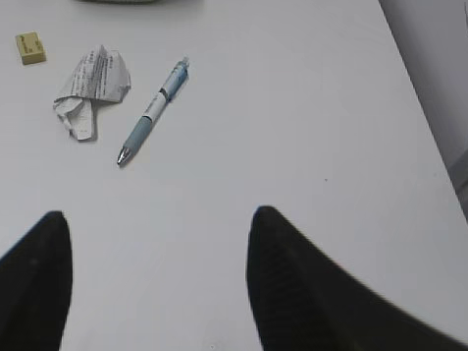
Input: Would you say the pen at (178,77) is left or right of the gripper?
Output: right
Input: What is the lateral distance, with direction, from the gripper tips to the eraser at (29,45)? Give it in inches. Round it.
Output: left 5 inches
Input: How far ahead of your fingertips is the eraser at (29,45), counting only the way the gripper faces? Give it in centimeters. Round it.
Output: 37 centimeters
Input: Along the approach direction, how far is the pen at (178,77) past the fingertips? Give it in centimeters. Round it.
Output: 35 centimeters
